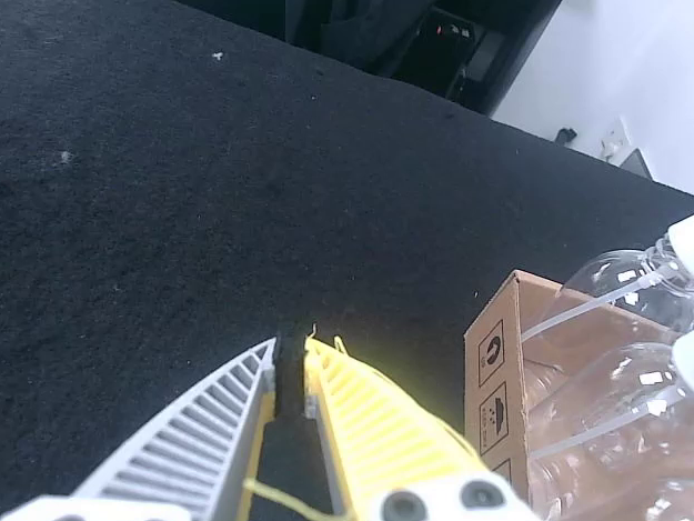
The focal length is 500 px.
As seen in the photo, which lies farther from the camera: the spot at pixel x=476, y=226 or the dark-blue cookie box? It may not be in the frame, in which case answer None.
None

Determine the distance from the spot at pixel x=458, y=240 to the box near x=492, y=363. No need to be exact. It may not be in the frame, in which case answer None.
5 inches

